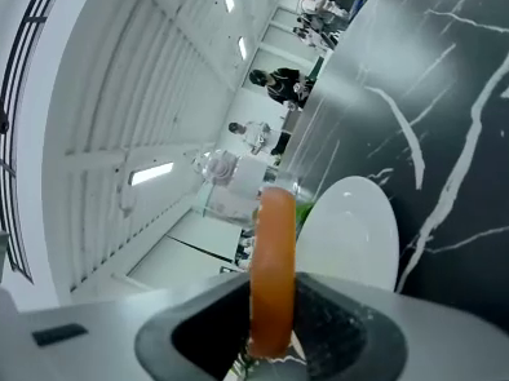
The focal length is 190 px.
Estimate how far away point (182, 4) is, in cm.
201.0
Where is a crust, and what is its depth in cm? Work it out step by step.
Location: (273, 262)
Edge pixels: (249, 273), (295, 273)
Size in pixels = 295 - 249 = 46 px
Physical size ~ 2.3 cm
Distance from the camera = focal length * physical size / size in pixels = 190 * 2.3 / 46 = 9.5 cm
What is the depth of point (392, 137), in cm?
14.2
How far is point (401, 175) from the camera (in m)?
0.119
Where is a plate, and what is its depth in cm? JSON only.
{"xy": [358, 231], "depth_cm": 14.1}
